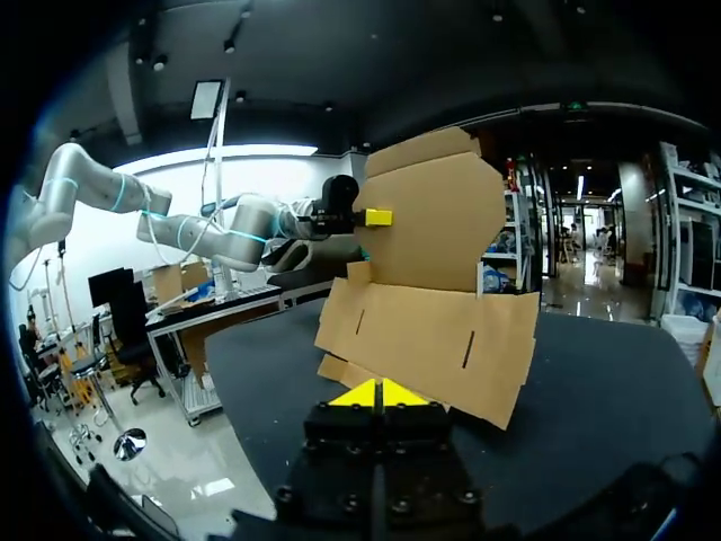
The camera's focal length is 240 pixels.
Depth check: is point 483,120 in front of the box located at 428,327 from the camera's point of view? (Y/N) N
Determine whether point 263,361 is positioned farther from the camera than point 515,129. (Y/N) N
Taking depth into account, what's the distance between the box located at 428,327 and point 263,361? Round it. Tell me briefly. Roughly 0.36 meters in a straight line.
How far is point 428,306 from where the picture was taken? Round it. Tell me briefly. 0.32 meters, roughly.
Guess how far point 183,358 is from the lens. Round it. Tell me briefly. 1.62 meters, roughly.
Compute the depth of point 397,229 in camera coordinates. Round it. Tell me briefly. 0.35 meters from the camera.
